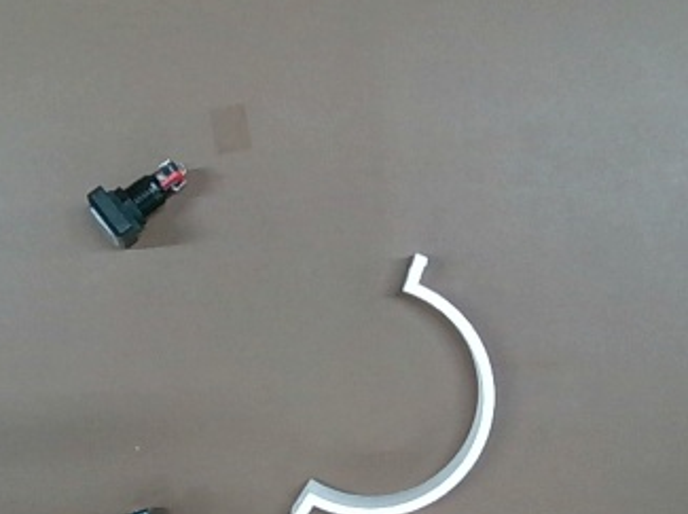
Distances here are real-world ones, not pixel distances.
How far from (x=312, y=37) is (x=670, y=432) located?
34.7cm

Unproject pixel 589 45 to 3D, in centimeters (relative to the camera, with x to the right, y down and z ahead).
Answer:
(15.4, -13.1, 54.6)

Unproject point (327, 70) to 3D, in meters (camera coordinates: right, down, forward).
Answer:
(-0.012, -0.117, 0.544)

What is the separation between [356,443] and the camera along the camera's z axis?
53.9cm

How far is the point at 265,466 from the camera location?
21.19 inches

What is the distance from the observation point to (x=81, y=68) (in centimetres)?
54.3

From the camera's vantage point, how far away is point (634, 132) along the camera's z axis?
1.789 ft

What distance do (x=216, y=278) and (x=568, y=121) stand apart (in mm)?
247

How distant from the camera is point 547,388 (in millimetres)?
541

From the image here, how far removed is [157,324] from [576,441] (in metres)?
0.29

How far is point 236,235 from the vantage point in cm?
54.1

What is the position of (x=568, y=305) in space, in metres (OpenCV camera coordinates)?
(0.145, 0.033, 0.542)

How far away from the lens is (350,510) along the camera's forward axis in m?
0.52

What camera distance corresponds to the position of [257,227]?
1.777 feet

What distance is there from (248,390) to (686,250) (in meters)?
0.30

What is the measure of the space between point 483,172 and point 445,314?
0.10 metres

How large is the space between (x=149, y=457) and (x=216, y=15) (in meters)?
0.29

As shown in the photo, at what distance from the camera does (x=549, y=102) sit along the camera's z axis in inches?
21.46
